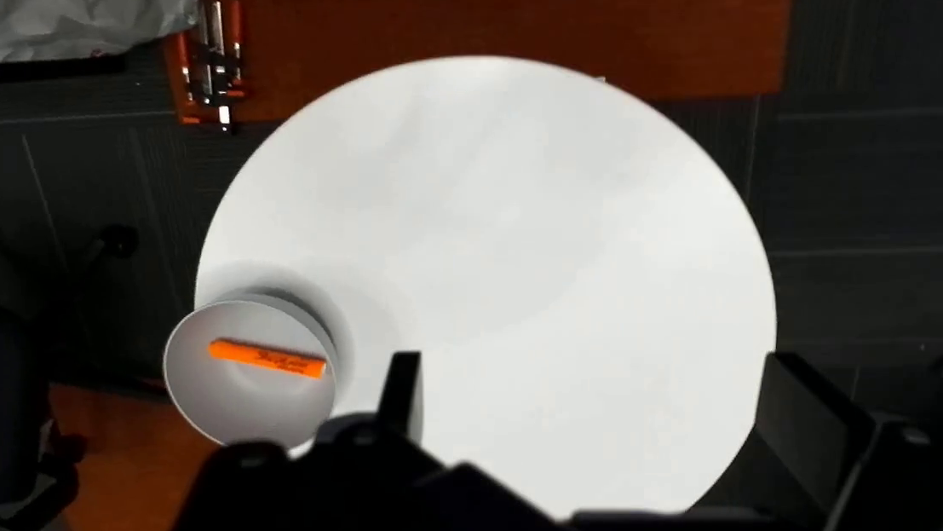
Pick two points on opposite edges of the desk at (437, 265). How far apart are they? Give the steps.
True span: about 57.4 cm
Opposite edges: (214, 217), (775, 338)
Apparent span = sqrt((775 - 214)^2 + (338 - 217)^2) = 574 px
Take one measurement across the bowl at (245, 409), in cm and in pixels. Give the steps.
True span: about 16.9 cm
Opposite edges: (162, 364), (336, 375)
Apparent span = sqrt((336 - 162)^2 + (375 - 364)^2) = 174 px
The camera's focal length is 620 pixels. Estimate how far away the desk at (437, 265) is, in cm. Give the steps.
Distance = focal length * true span / apparent span = 620 * 57.4 / 574 = 62.0 cm
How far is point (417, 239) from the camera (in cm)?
61.4
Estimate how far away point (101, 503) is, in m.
1.797
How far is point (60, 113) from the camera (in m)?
1.397
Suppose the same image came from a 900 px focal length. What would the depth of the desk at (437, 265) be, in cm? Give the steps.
Distance = focal length * true span / apparent span = 900 * 57.4 / 574 = 90.0 cm
